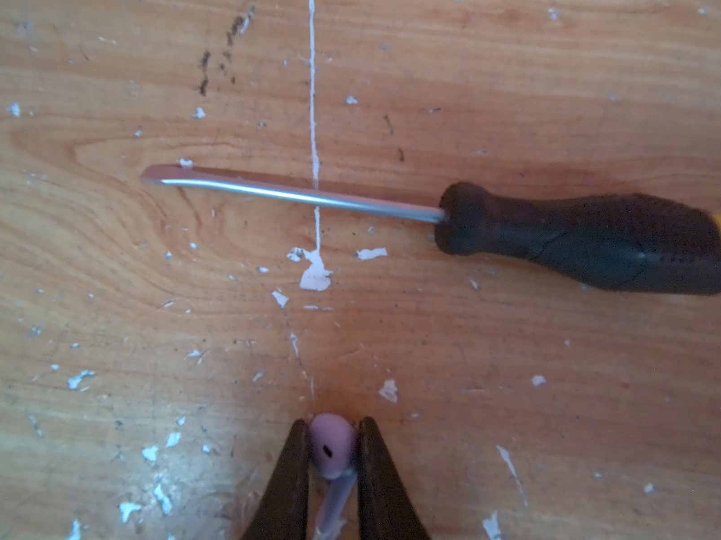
More than 20 cm between the camera and the point at column 610, row 233? (yes/no)
Answer: No.
Is it the case that the point at column 125, row 416 is closer to the camera than the point at column 519, row 144? (yes/no)
Answer: Yes.
Compute the depth of the point at column 204, row 134 in camera coordinates. (Unit: centimeters) Tell me briefly.
Answer: 10 cm, roughly.
Distance between the point at column 519, row 144 and the point at column 125, row 416 please
(Unit: centimeters) Tell me briefly.
Answer: ~16 cm
Is the camera more than 20 cm away from the point at column 624, row 301? (yes/no)
Answer: No.
The point at column 610, row 233 and the point at column 204, row 134: distance in centimeters? Tell me briefly.
Answer: Looks like 13 cm.
Tell me the distance from the camera to the point at column 358, row 115. (Unit: centimeters) Tell me briefly.
Answer: Roughly 11 cm from the viewpoint.
i need the depth for the point at column 184, row 482
(Unit: centimeters) Tell me briefly.
Answer: Approximately 9 cm.
